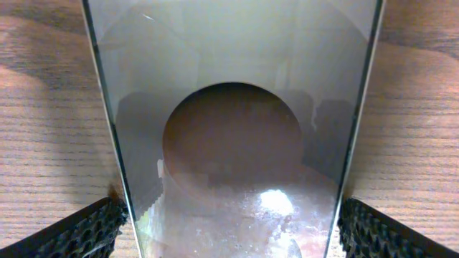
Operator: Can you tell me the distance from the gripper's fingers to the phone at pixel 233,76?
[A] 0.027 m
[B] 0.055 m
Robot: [B] 0.055 m
